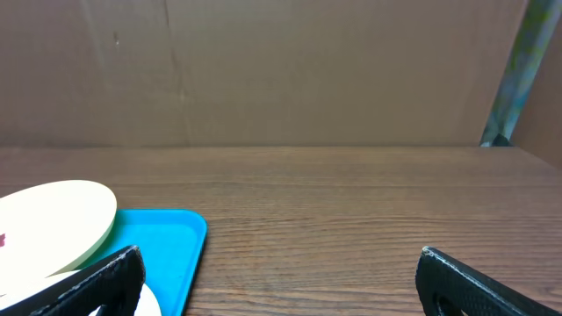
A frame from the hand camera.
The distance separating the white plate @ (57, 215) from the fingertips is 42.3 cm.
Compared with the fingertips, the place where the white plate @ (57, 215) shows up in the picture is higher.
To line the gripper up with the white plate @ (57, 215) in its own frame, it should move 30.5 cm to the left and 16.3 cm down.
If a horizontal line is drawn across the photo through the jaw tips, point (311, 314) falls below it.
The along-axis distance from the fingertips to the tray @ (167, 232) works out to 22.3 cm.
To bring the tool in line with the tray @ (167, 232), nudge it left.
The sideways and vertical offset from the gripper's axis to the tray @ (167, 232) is 14.6 cm to the left and 17.2 cm down.
